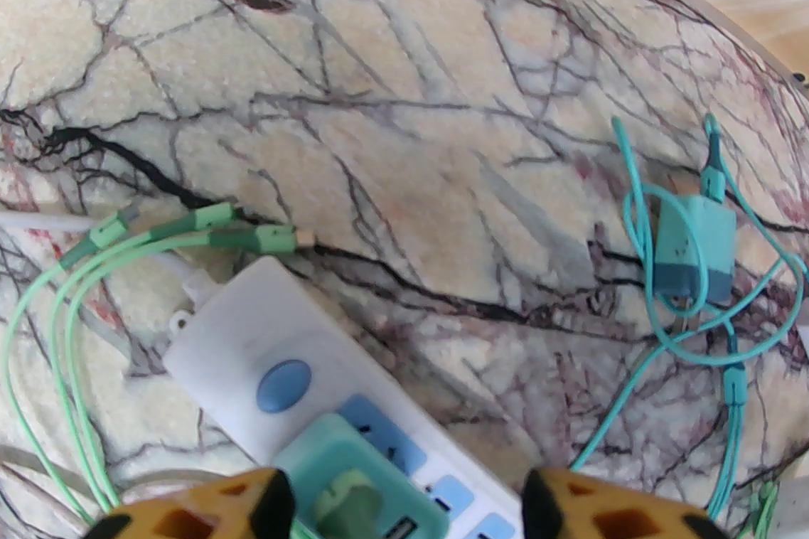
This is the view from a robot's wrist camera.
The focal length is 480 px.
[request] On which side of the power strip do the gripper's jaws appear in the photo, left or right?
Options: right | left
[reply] right
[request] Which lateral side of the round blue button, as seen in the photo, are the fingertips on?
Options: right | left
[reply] right
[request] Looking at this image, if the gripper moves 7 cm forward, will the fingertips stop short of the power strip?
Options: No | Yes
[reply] No
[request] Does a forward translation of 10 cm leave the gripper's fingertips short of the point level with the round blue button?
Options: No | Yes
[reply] No
